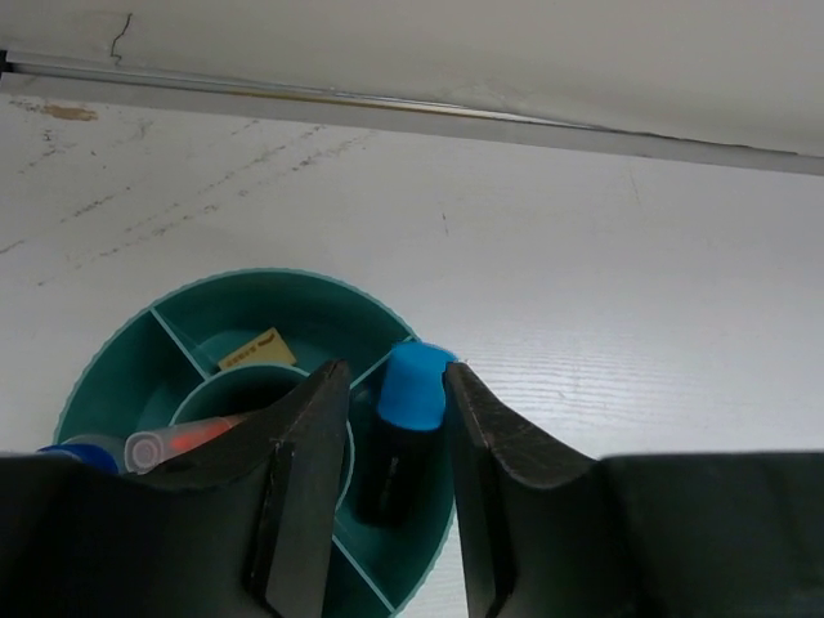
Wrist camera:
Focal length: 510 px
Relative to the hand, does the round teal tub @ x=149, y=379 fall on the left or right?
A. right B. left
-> B. left
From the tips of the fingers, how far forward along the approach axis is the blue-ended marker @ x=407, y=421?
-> 1.2 cm.
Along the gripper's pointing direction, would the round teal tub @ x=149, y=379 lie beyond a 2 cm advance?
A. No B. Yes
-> B. Yes
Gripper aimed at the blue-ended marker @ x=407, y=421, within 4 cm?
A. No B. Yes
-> A. No
